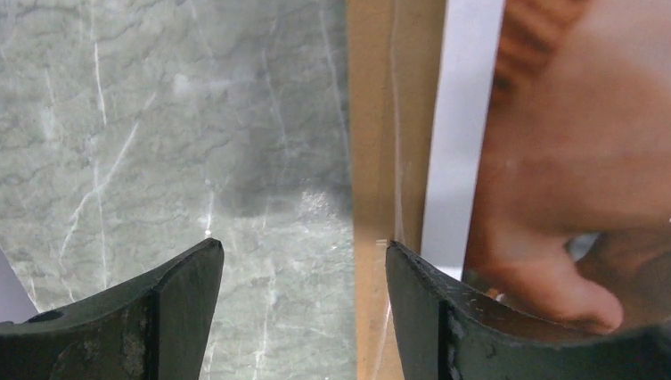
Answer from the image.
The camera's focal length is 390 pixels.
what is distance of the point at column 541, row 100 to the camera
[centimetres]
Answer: 12.2cm
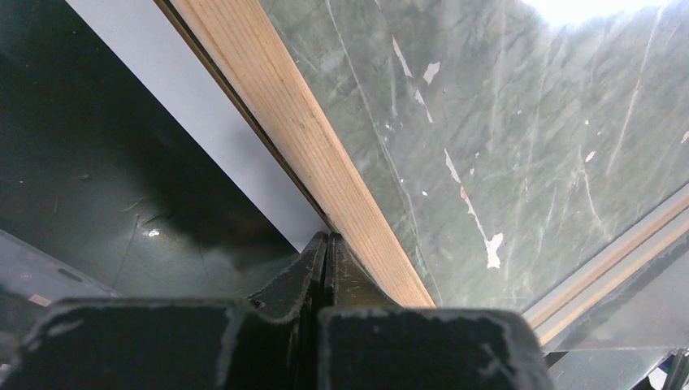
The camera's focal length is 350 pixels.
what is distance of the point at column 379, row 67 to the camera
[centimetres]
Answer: 12.9cm
